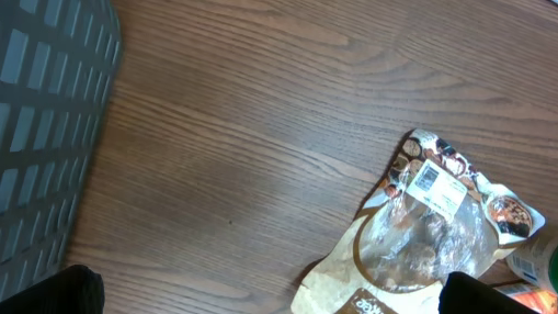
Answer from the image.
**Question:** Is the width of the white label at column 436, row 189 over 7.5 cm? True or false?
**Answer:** false

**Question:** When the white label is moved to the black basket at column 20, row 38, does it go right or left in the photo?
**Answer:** left

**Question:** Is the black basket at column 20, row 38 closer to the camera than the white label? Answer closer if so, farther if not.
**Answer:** closer

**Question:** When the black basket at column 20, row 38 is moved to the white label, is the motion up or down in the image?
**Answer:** down

